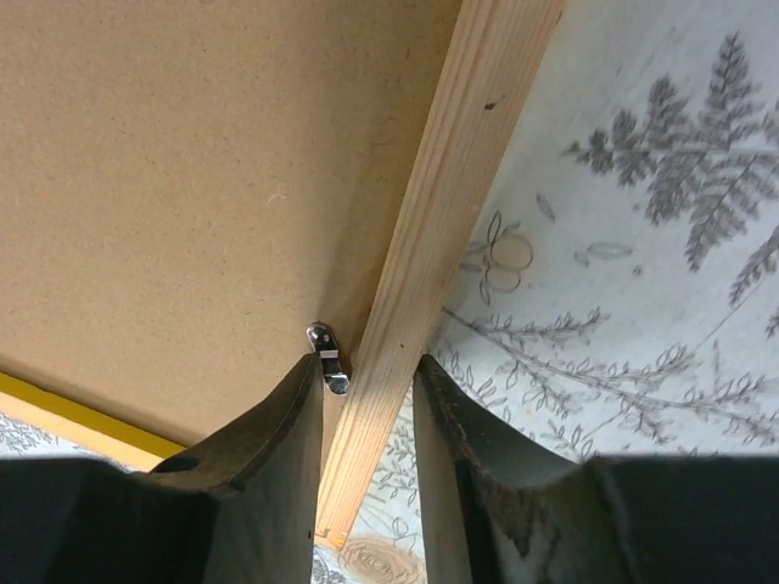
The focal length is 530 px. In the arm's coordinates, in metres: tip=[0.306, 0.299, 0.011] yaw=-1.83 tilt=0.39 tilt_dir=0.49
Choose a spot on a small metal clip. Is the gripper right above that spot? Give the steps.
Small metal clip: at (319, 331)
Spot straight below the gripper: (370, 360)
Error right in the picture ≈ -0.016 m
Error up in the picture ≈ 0.006 m
Picture right, in the arm's axes = (cos(yaw), sin(yaw)) = (cos(-1.83), sin(-1.83)) = (-0.256, -0.967)
Picture up, in the arm's axes = (-sin(yaw), cos(yaw)) = (0.967, -0.256)
Move = error right × picture right + error up × picture up = -0.016 × (-0.256, -0.967) + 0.006 × (0.967, -0.256) = (0.010, 0.014) m
Target = tip + move = (0.306, 0.299) + (0.010, 0.014) = (0.316, 0.313) m
Distance to move = √(0.010² + 0.014²) = 0.017 m
Lined up (within 0.02 m)? 0.017 < 0.02, so yes
